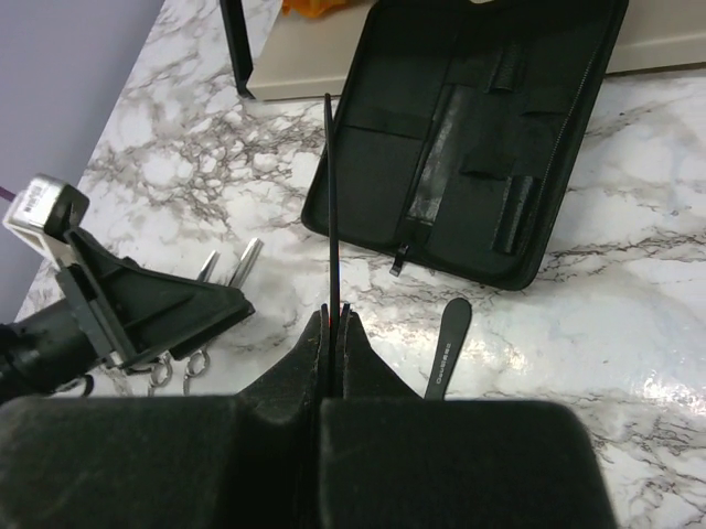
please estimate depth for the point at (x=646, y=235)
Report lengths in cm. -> The depth is 28.1 centimetres.
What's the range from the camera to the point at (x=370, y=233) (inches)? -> I'd say 14.5 inches.
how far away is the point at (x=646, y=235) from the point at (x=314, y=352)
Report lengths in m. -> Just about 0.269 metres.
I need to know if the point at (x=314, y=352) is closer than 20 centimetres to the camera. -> Yes
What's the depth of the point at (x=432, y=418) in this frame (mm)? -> Around 33 millimetres.
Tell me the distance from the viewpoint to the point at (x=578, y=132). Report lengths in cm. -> It's 27.7 centimetres away.
